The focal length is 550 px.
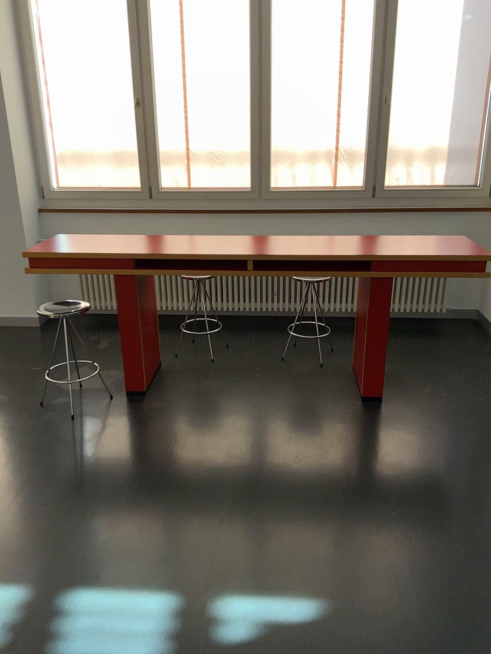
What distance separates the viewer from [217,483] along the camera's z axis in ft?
8.20

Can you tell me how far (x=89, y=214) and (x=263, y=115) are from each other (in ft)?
5.21

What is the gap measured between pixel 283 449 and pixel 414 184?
8.46 ft

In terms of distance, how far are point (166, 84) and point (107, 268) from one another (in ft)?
6.51

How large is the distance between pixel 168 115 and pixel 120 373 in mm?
2108

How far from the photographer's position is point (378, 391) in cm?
319

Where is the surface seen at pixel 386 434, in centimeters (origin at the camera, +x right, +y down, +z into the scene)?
(74, 60, 286)

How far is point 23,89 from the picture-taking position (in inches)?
158

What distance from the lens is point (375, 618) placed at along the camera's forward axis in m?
1.81

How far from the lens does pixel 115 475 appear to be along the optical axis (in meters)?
2.55

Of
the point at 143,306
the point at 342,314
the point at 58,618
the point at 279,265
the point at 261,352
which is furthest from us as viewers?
the point at 342,314

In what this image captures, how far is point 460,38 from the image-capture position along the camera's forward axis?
4.00 meters

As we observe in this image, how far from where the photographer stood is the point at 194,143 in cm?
432

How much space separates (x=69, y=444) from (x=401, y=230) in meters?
2.90

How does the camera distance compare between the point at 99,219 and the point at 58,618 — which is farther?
the point at 99,219

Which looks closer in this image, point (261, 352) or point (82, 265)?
point (82, 265)

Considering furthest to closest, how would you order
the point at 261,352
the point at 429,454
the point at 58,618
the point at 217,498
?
1. the point at 261,352
2. the point at 429,454
3. the point at 217,498
4. the point at 58,618

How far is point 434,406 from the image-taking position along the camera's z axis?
314 centimetres

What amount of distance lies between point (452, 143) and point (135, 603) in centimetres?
384

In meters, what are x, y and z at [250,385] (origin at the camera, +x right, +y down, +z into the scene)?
(0.04, 0.41, 3.41)

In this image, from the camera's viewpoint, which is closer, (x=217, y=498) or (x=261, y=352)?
(x=217, y=498)

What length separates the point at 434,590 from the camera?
1916 millimetres

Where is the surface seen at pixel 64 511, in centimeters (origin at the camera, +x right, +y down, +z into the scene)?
(-77, 81, 231)
